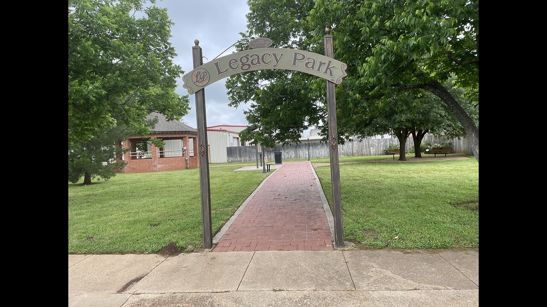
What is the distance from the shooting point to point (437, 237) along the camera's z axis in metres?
4.45

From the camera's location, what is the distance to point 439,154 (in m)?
24.9

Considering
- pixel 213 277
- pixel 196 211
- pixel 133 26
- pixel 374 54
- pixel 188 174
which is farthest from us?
pixel 188 174

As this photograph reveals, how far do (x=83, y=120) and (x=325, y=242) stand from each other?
8445 mm

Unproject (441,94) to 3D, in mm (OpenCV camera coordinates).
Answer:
(3739, -1316, 6113)

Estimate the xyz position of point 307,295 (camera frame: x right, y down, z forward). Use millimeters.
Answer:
(365, 1533, 2957)

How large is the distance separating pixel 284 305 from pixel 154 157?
21.7 metres

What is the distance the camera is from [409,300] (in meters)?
2.80

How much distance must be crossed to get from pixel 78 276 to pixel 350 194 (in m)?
6.74

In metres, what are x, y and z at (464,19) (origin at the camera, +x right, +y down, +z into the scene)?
(3.16, -2.22, 4.55)

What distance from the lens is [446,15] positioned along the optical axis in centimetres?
461

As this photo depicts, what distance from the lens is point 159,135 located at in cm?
2252

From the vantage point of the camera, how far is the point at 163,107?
1421 cm

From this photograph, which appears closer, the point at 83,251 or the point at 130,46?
the point at 83,251

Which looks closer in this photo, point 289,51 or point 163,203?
point 289,51

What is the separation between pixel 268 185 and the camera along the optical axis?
11.3m

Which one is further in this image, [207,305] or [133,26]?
[133,26]

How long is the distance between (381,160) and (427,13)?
60.1 ft

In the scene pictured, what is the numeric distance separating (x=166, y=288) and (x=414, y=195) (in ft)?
22.5

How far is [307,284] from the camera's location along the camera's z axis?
318cm

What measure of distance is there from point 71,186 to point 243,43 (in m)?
11.5

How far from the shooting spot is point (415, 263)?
3613mm

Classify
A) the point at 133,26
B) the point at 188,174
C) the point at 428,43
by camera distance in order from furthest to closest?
the point at 188,174 > the point at 133,26 > the point at 428,43
